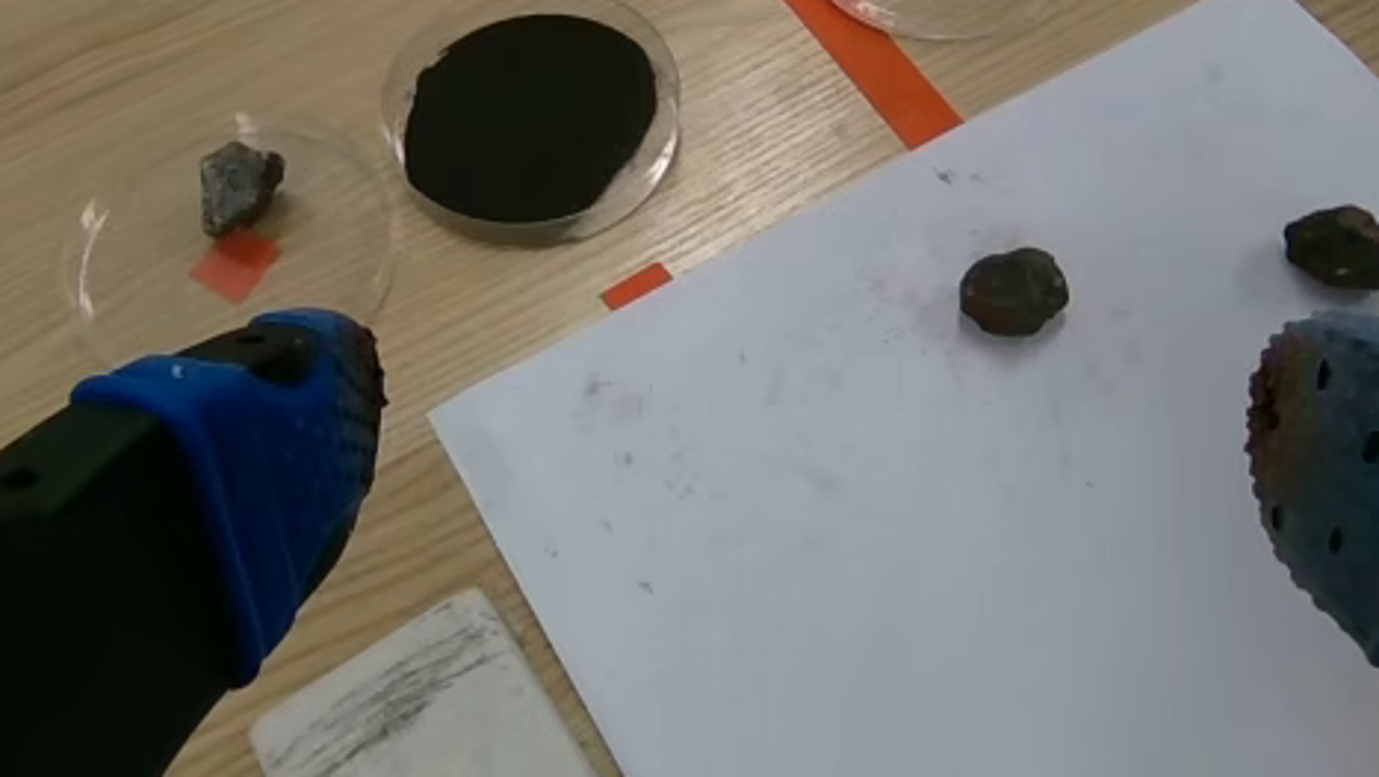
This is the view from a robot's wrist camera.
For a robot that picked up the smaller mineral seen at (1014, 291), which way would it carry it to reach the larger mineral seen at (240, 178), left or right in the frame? Left.
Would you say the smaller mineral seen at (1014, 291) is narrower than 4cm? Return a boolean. True
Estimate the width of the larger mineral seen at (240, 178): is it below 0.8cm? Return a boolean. False
